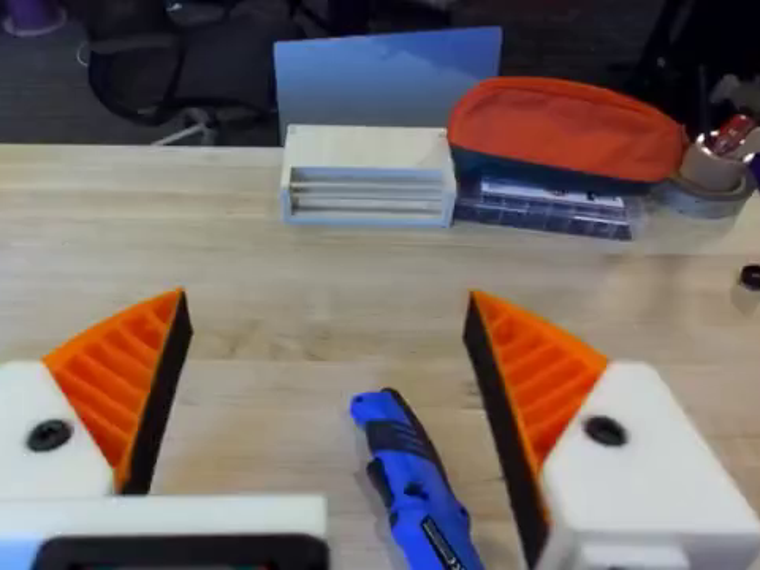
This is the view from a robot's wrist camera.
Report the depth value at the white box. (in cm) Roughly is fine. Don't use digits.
Sixty-two centimetres.
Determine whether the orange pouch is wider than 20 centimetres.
No.
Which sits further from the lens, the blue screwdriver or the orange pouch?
The orange pouch.
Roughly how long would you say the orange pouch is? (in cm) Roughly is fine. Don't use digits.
Twenty-three centimetres.
